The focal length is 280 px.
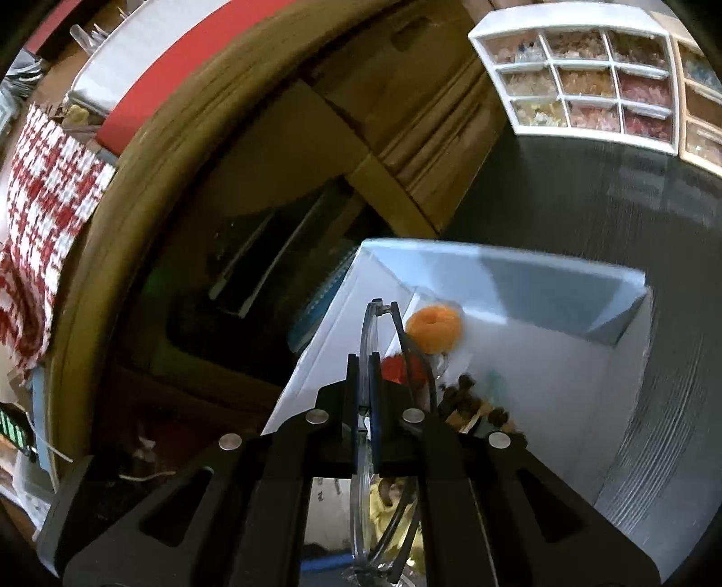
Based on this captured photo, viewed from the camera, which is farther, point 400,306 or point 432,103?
point 432,103

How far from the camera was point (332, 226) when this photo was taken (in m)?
0.343

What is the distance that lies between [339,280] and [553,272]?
1.044 feet

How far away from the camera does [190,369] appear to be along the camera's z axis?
27.0 cm

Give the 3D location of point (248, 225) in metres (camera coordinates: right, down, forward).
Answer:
(-0.126, -0.073, 0.283)

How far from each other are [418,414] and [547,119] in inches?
10.67

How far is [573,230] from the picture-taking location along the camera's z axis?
0.147 metres

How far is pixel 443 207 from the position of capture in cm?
39.0

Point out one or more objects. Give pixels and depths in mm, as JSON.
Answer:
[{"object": "orange pom-pom", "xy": [434, 328], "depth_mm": 160}]

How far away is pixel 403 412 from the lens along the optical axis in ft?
0.268

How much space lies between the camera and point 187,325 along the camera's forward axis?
26.3 cm

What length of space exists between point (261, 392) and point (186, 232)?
230mm

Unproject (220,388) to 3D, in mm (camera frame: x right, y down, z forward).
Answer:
(-179, 123, 302)

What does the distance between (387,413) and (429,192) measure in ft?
1.139

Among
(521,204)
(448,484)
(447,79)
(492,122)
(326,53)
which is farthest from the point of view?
(492,122)

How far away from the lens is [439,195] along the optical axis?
0.378 metres

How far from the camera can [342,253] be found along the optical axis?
37.2 cm

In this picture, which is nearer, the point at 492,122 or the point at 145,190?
the point at 145,190
